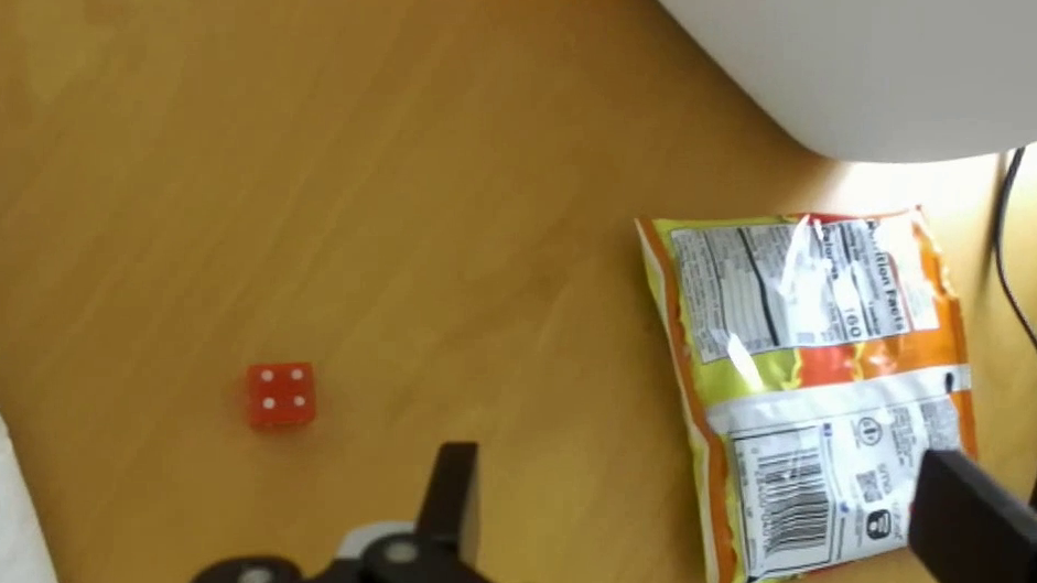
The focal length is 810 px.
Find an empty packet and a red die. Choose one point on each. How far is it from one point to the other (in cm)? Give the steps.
Empty packet: at (790, 397), depth ≈ 25.5 cm
Red die: at (280, 395), depth ≈ 20.4 cm
Gap in the image plane ≈ 14.4 cm
Depth gap = 25.5 − 20.4 = 5.1 cm
Total distance = √(gap in the image plane² + depth gap²) = √(14.4² + 5.1²) = 15.3 cm
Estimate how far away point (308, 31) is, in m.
0.234
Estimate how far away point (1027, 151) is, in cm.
34.3
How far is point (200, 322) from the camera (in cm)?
21.2
